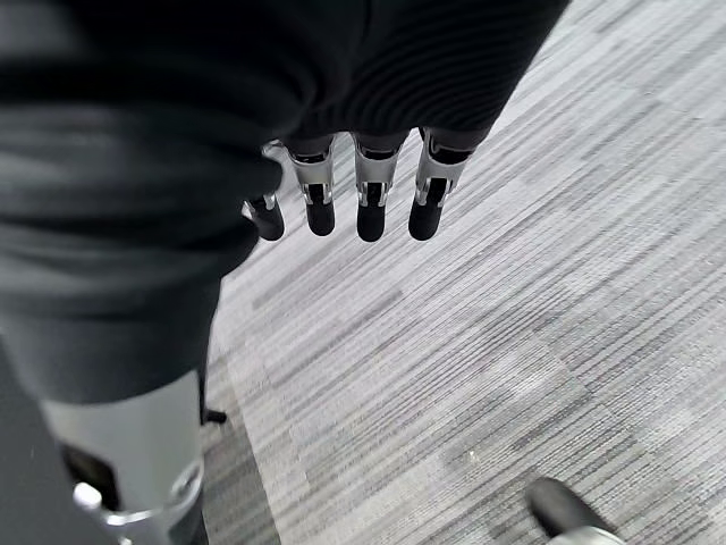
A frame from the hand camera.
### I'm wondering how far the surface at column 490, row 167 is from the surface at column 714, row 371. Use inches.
18.9 inches

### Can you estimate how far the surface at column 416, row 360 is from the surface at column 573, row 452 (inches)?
9.9 inches

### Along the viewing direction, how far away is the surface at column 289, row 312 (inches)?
31.2 inches

